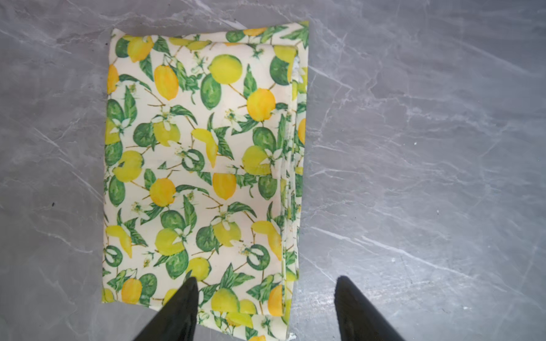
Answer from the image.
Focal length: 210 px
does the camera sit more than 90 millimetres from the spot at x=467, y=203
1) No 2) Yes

2

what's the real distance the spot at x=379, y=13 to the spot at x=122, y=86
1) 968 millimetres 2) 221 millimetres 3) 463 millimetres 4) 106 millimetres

2

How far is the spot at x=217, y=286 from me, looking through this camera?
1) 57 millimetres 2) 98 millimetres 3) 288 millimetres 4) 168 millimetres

4

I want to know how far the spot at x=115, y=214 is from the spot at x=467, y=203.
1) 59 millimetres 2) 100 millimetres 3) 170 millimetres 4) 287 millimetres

4

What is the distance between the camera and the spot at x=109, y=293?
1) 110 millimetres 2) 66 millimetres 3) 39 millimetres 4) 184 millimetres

4

